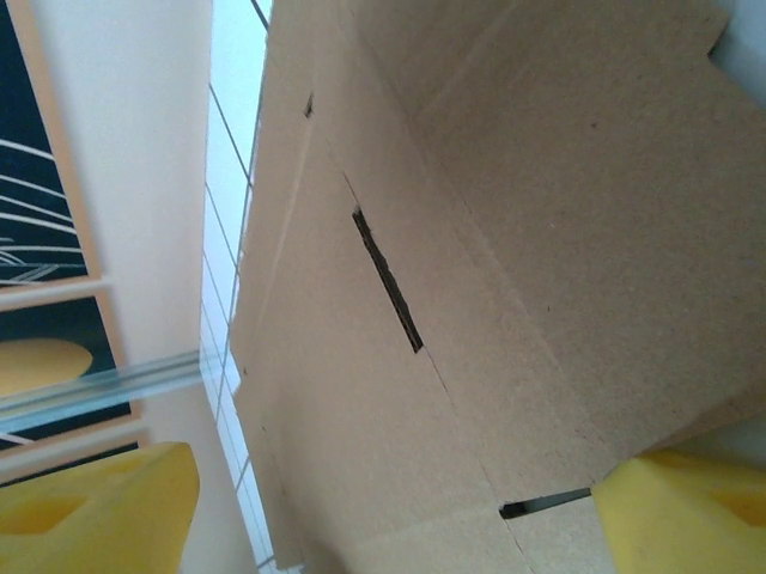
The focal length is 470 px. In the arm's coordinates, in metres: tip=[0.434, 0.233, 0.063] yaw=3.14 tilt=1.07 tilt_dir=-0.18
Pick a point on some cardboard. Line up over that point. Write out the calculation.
Cardboard: at (554, 182)
Going straight down, the gripper lands at: (560, 402)
Offset right in the image ~ -0.007 m
Offset up in the image ~ 0.052 m
Image right, in the arm's axes = (cos(yaw), sin(yaw)) = (cos(3.14), sin(3.14)) = (-1.000, 0.002)
Image up, in the arm's axes = (-sin(yaw), cos(yaw)) = (-0.002, -1.000)
Move = offset right * image right + offset up * image up = -0.007 * (-1.000, 0.002) + 0.052 * (-0.002, -1.000) = (0.007, -0.052) m
Target = tip + move = (0.434, 0.233) + (0.007, -0.052) = (0.441, 0.181) m
Distance to move = sqrt(0.007**2 + (-0.052)**2) = 0.052 m
Lined up before the move (within 0.02 m)? 0.052 >= 0.02, so no
